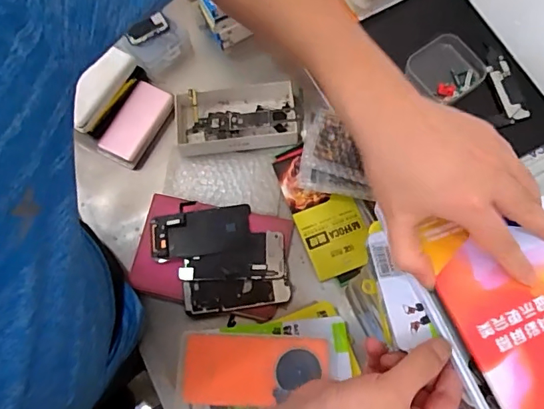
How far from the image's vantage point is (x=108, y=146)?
71.0cm

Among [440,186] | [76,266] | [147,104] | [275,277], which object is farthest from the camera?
[147,104]

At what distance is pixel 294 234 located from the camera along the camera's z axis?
68.3 centimetres

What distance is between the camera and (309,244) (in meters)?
0.67

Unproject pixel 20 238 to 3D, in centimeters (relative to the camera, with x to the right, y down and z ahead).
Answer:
(-16.3, 2.2, 30.5)

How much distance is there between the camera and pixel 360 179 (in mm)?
634

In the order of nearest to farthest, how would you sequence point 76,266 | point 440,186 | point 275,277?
point 440,186, point 76,266, point 275,277

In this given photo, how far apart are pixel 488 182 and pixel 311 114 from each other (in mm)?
437

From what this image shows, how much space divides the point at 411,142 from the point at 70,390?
0.36 meters

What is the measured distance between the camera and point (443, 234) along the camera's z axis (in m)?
0.35

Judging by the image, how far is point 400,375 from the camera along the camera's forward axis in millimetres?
317

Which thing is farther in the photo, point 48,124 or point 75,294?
point 75,294

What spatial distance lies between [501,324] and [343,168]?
0.35 metres

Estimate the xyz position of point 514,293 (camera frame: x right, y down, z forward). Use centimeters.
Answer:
(17.2, 6.3, 33.3)

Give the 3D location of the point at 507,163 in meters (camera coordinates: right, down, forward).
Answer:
(0.163, -0.028, 0.326)

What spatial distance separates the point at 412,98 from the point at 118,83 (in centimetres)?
54.2

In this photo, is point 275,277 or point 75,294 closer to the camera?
point 75,294

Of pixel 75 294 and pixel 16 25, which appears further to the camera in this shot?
pixel 75 294

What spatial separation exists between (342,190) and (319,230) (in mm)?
68

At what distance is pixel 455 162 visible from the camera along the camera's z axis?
296 millimetres

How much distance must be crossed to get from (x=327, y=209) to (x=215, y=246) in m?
0.17

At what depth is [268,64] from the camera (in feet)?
2.56

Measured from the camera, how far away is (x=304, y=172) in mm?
659
